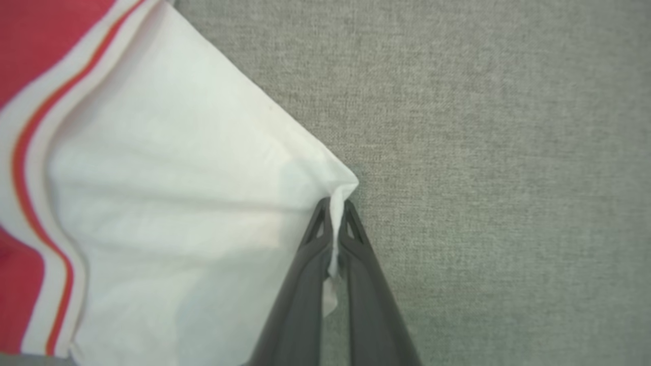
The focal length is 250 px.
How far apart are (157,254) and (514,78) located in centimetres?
16.0

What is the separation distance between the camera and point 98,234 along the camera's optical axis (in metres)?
0.088

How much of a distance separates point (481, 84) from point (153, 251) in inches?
5.72

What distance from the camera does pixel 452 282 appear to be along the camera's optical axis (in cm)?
10.6

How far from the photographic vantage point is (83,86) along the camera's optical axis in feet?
0.273

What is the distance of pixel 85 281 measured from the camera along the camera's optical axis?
9.1cm

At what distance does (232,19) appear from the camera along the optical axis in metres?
0.093

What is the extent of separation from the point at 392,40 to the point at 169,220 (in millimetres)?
110

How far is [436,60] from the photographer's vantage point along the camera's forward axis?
0.326ft

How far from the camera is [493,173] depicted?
105 millimetres

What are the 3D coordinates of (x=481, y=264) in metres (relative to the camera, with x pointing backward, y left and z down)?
(-0.106, -0.067, 0.035)

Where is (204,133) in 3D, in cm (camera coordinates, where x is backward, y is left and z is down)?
(-9.0, 4.3, -1.7)

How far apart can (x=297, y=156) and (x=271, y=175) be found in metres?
0.012

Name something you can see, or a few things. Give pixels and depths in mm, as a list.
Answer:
- garment (178, 178): 89 mm

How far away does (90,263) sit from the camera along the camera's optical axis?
0.090 metres
